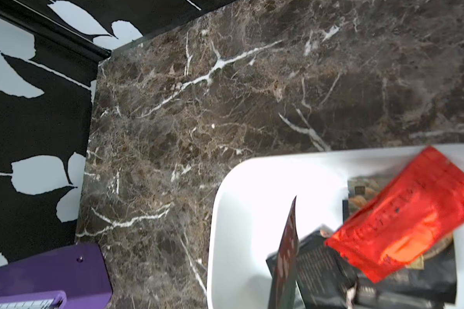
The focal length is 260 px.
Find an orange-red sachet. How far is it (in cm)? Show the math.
Pixel: (431, 197)
Edges: (358, 268), (463, 172)
Size in the image = √((463 - 358)² + (268 - 172)²) = 142 px
True size ≈ 10.1 cm
Distance from the camera = focal length · true size / size in the image = 260 · 10.1 / 142 = 18.5 cm
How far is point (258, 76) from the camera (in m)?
0.331
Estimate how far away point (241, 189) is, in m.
0.264
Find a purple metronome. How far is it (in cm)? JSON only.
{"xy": [52, 288], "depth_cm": 38.4}
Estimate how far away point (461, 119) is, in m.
0.215
